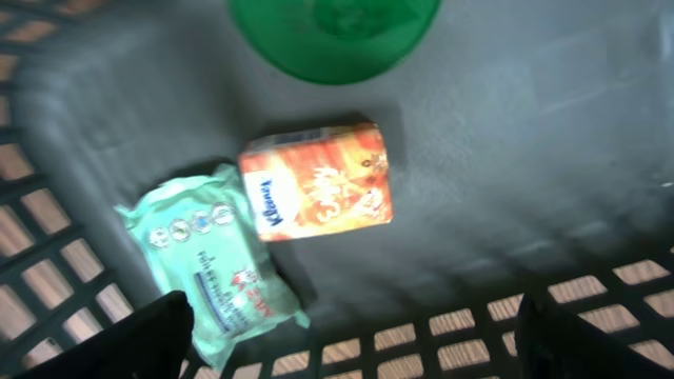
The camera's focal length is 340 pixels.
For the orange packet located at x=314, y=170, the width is 7.5 cm.
